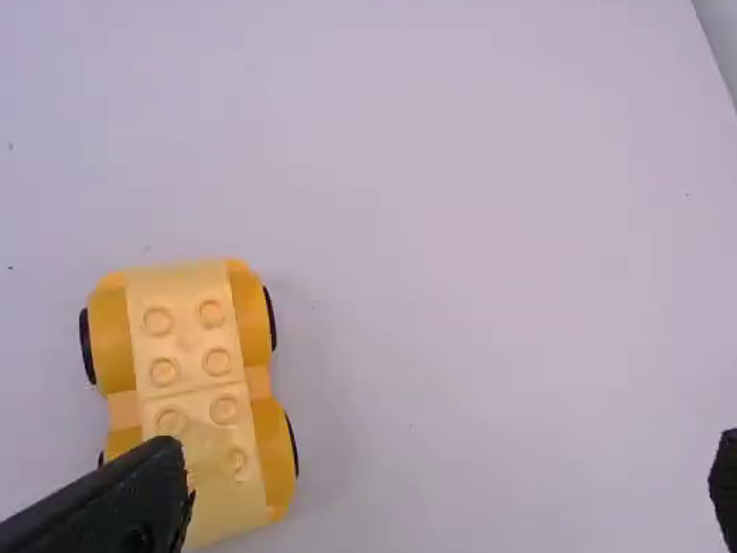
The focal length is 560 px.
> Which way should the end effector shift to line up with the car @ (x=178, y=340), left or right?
Left.
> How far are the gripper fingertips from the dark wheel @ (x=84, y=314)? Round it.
6 inches.
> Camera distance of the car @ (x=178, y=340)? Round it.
7 inches.
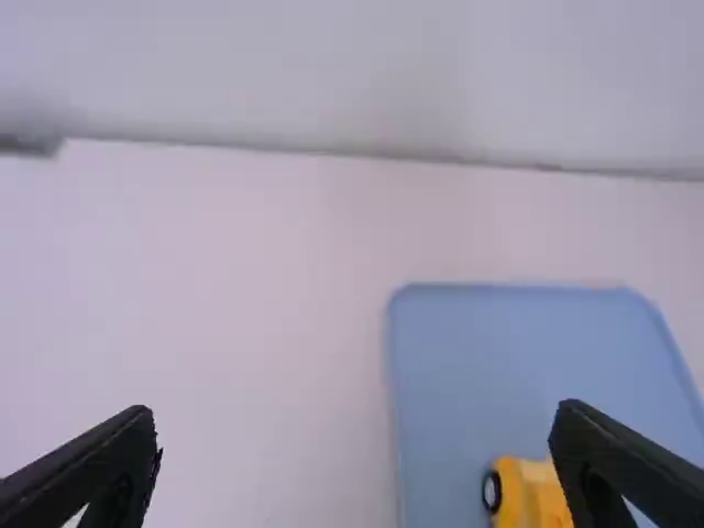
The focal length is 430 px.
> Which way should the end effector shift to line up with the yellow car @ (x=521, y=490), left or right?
Right.
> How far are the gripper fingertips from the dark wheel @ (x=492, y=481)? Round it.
10 inches.
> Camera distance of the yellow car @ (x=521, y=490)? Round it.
11 inches.
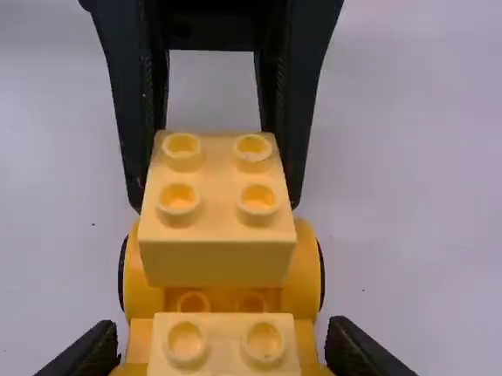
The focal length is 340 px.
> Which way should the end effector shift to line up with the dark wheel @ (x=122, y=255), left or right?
Left.
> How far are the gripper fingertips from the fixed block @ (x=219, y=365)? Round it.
1 inch.
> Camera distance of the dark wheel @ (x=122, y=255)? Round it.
4 inches.
